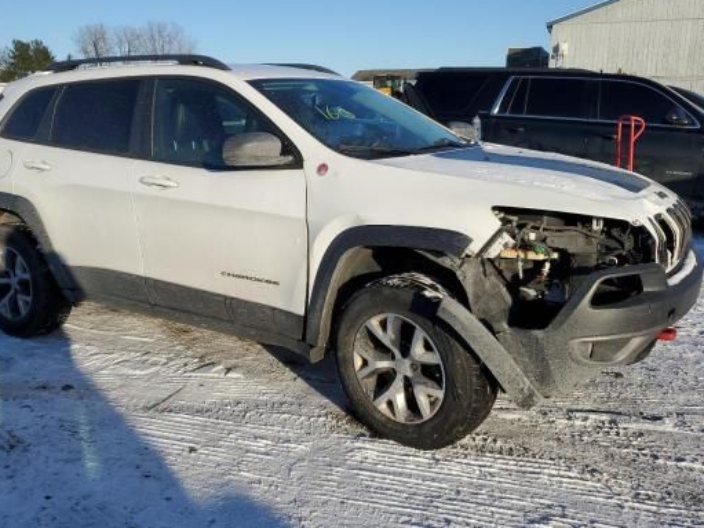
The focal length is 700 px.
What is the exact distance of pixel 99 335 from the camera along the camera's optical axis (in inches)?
193

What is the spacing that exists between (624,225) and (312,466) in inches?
70.3

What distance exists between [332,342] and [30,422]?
5.33ft

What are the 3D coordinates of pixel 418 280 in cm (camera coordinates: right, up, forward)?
(31, -8, 328)

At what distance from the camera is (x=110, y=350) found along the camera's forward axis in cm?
461

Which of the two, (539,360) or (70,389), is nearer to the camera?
(539,360)

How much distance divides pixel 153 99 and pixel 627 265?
9.09ft

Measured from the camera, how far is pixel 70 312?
534cm

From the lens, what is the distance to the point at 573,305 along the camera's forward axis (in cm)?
294

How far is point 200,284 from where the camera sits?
3.90m

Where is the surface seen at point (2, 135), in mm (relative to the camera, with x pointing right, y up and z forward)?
(-2447, 896, 4790)

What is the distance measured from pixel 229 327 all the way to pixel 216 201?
0.71 metres

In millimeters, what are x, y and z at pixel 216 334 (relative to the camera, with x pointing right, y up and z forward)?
(-969, -504, 4965)

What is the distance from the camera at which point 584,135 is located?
28.0ft

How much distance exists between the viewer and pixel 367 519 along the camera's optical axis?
2810 millimetres

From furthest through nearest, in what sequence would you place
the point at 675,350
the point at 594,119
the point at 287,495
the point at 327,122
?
the point at 594,119
the point at 675,350
the point at 327,122
the point at 287,495

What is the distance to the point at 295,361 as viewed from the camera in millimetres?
4477

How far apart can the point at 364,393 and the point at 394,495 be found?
22.4 inches

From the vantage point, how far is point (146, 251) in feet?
13.4

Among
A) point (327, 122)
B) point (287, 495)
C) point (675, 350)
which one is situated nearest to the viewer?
point (287, 495)

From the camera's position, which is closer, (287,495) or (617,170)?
(287,495)

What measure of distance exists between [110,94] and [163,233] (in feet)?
3.49

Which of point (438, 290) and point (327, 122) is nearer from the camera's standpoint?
point (438, 290)
